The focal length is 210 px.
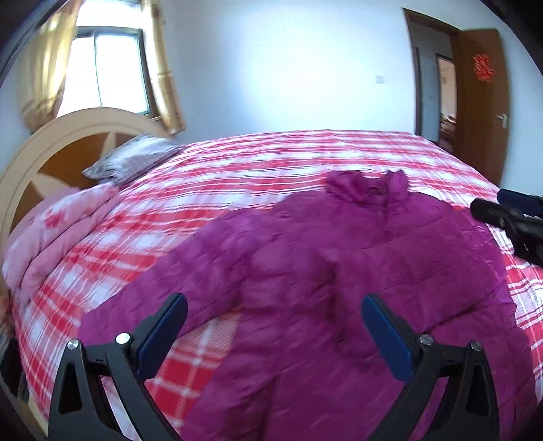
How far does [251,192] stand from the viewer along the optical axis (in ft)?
1.667

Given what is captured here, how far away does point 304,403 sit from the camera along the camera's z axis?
13.2cm

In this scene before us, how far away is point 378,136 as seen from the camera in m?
0.952

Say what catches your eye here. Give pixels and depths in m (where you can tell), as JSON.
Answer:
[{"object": "red-and-white plaid bed", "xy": [237, 163], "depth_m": 0.733}, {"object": "folded pink quilt", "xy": [61, 224]}, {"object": "wooden headboard", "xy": [51, 146]}, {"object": "large magenta padded jacket", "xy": [322, 264], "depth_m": 0.249}, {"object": "open brown door", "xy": [482, 88]}, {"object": "grey pillow", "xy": [135, 159], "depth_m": 0.876}]

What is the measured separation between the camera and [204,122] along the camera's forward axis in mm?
1983

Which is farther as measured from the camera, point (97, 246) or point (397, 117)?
point (397, 117)

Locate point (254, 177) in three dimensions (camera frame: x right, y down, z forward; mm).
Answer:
(-57, -162, 589)

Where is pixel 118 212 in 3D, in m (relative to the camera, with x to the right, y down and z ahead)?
(-0.515, -0.068, 0.553)

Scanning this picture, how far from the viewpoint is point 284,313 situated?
20.3cm

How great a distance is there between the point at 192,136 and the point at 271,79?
105.6cm

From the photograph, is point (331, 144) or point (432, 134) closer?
point (331, 144)

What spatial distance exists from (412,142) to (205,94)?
2011mm

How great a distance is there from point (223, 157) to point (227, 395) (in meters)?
0.856

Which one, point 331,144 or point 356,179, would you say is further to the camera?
point 331,144

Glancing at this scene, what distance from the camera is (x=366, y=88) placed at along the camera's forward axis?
5.204 ft

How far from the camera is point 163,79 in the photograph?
3.927 feet

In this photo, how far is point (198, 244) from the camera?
0.319m

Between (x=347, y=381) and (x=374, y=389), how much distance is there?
0.090ft
